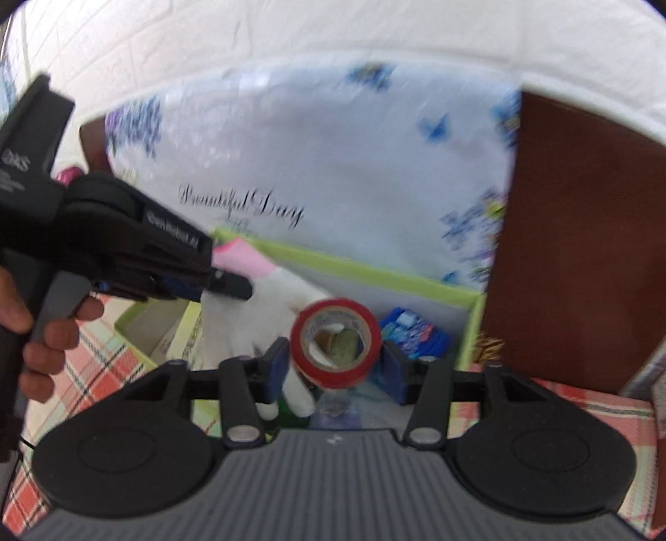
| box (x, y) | x=375, y=275 |
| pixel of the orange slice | no orange slice in view |
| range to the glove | 232 millimeters |
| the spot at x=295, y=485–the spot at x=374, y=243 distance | 209 millimeters |
